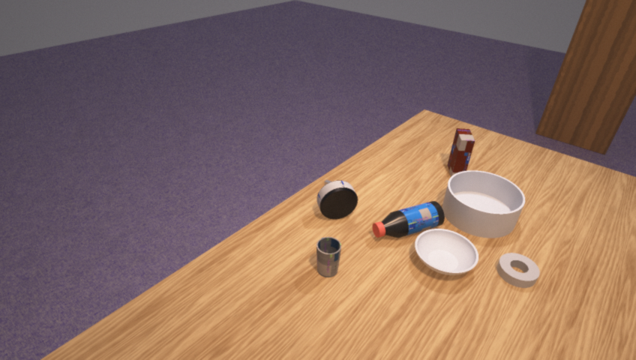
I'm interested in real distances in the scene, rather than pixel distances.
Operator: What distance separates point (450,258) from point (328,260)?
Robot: 25 centimetres
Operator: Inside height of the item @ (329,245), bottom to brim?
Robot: 6 centimetres
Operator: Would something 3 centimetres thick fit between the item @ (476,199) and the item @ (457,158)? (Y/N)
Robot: Y
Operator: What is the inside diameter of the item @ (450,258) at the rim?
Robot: 11 centimetres
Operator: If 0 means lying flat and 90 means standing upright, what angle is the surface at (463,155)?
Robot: 90°
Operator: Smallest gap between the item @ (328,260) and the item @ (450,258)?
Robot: 15 centimetres
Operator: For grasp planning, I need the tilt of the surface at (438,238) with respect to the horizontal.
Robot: 47°
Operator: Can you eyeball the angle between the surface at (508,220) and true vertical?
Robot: 0°
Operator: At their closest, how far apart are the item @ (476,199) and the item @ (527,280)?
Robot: 6 centimetres
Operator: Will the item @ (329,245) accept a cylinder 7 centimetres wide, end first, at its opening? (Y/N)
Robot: N
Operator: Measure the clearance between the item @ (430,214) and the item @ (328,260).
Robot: 10 centimetres
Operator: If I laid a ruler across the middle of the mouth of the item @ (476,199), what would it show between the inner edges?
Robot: 15 centimetres
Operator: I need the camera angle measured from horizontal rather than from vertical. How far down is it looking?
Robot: 35°
